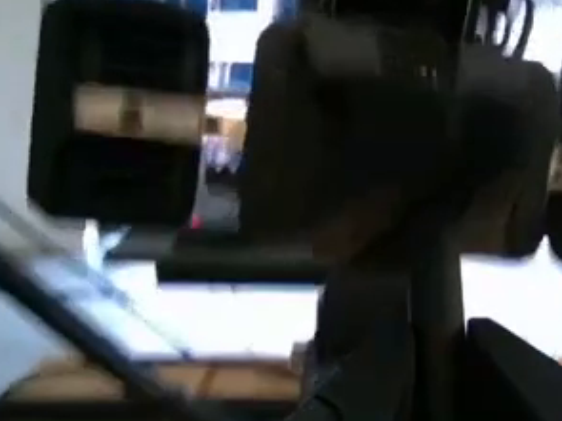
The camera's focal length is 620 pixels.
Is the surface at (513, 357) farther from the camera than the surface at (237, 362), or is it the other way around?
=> The surface at (237, 362)
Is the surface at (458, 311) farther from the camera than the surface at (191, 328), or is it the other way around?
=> The surface at (191, 328)
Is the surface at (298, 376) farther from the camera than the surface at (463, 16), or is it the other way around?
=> The surface at (298, 376)
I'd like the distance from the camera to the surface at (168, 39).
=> Roughly 15.7 centimeters
